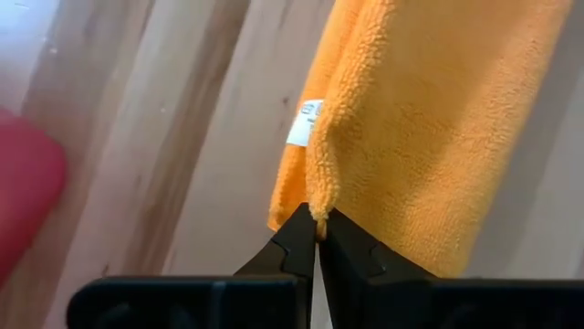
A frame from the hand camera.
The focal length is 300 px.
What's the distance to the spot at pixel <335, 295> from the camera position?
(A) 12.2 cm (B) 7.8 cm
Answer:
B
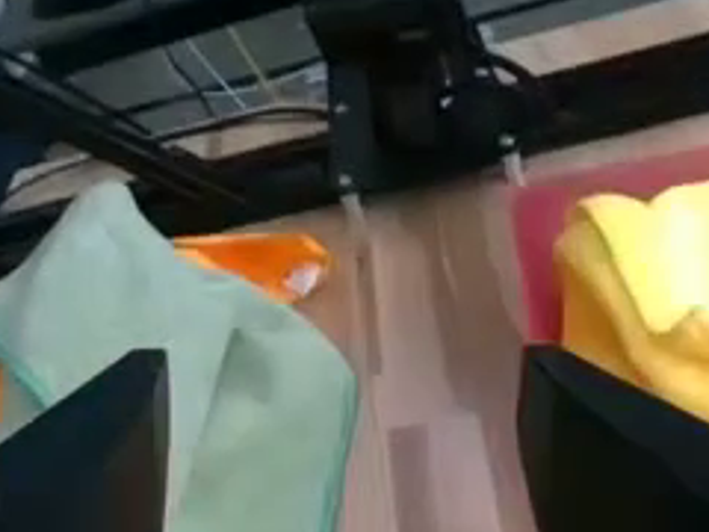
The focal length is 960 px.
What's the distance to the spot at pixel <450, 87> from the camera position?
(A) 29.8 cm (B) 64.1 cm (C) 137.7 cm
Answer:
B
